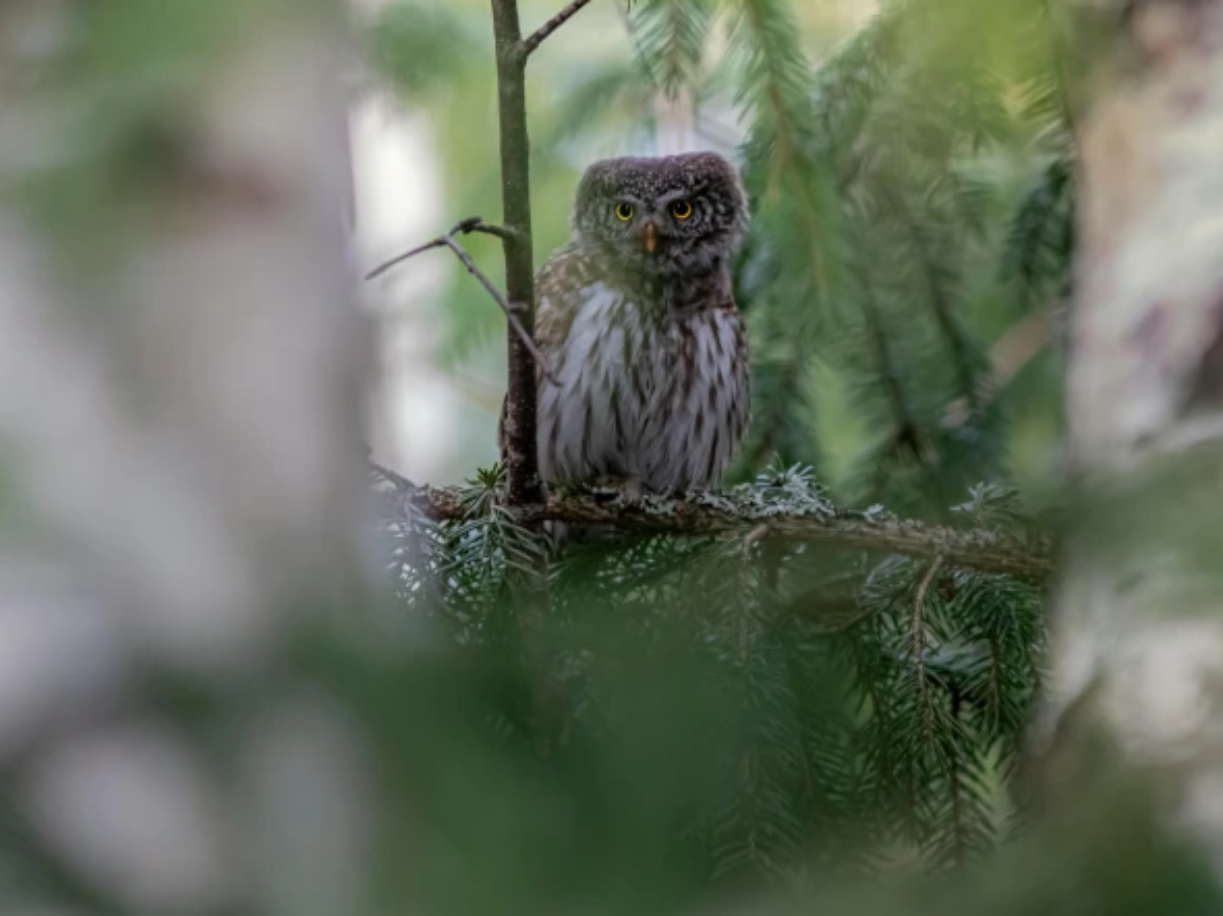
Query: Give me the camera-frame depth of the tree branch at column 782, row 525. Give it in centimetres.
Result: 112.4
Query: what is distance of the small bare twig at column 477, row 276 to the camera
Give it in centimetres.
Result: 98.5
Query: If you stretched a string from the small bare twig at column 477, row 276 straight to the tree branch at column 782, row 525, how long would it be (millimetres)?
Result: 227
